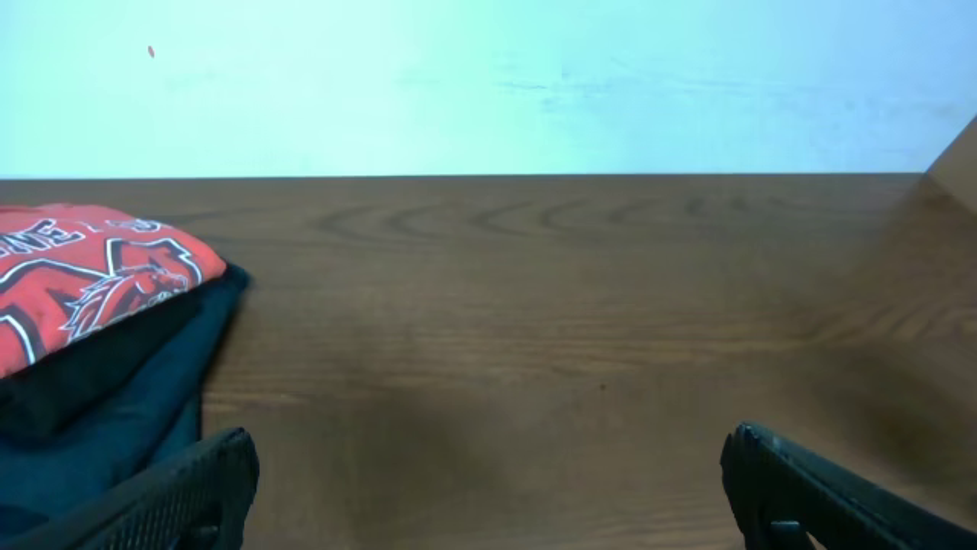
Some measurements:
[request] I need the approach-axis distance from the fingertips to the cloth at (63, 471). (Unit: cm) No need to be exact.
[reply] 17 cm
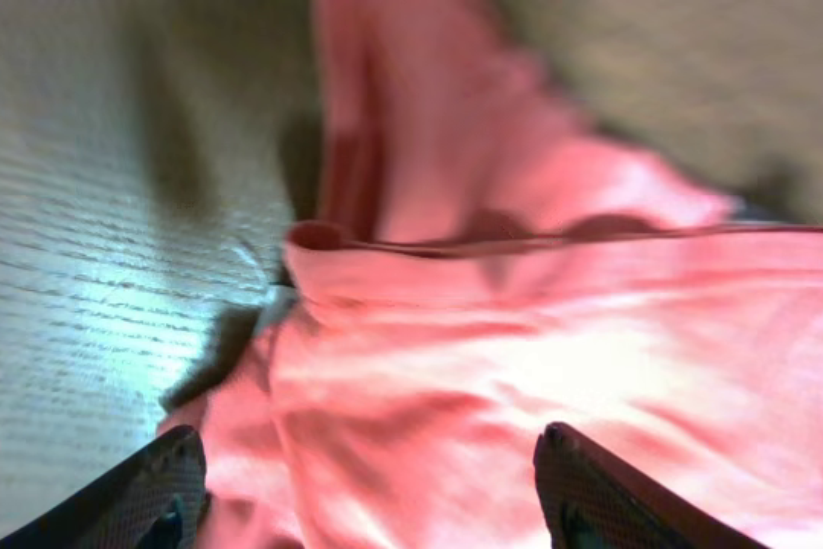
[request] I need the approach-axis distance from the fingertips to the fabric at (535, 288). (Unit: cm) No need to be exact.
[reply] 7 cm
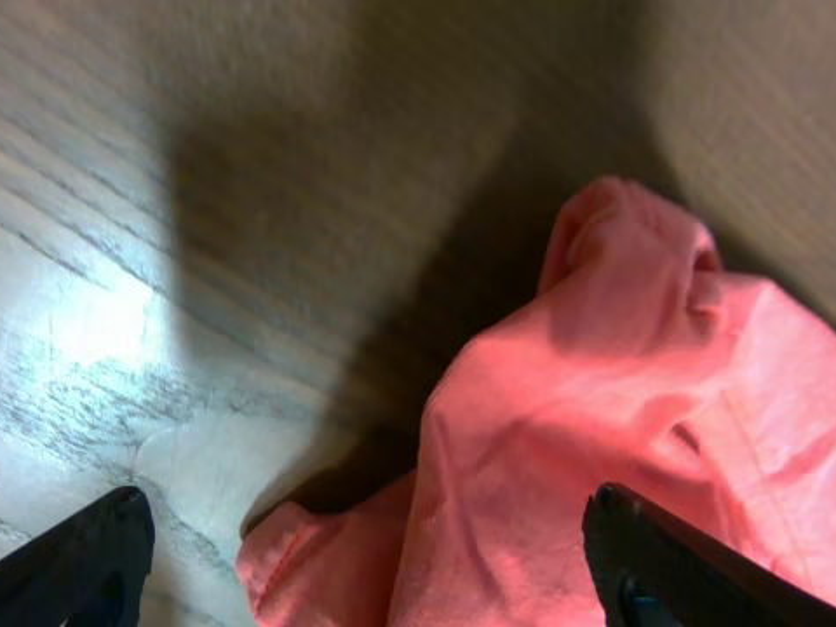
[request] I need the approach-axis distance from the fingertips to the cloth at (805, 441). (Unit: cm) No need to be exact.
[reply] 7 cm
